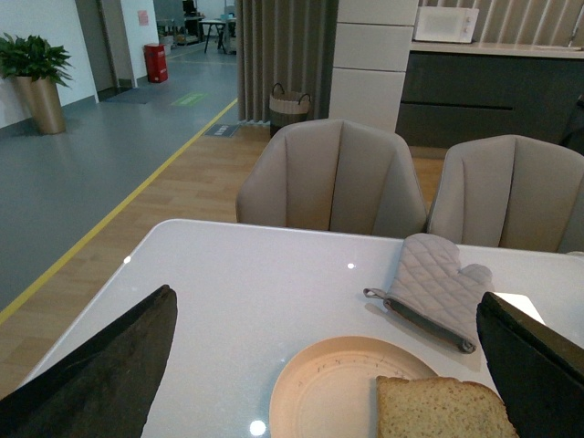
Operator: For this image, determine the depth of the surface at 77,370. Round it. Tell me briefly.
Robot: 7 cm from the camera.
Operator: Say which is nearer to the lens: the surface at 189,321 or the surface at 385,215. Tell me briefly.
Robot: The surface at 189,321, I think.
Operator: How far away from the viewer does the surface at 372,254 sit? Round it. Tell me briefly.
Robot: 72 cm or so.
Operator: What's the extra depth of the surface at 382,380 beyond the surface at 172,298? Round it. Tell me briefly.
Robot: Just about 34 cm.
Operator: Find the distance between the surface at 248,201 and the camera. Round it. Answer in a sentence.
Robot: It's roughly 87 cm from the lens.
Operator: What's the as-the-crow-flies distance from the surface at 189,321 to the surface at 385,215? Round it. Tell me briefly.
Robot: Looks like 53 cm.
